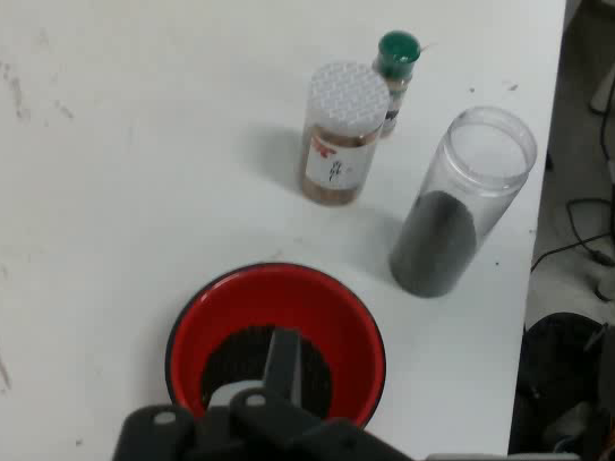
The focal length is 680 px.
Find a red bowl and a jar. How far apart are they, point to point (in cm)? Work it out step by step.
Red bowl: at (284, 295), depth ≈ 53.5 cm
Jar: at (347, 93), depth ≈ 53.3 cm
Offset in the image plane ≈ 16.4 cm
Depth offset = 53.5 − 53.3 = 0.2 cm
Straight-line distance = √(offset in the image plane² + depth offset²) = √(16.4² + 0.2²) = 16.4 cm
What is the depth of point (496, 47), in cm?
75.0
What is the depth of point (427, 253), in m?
0.536
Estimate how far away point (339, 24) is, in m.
0.731
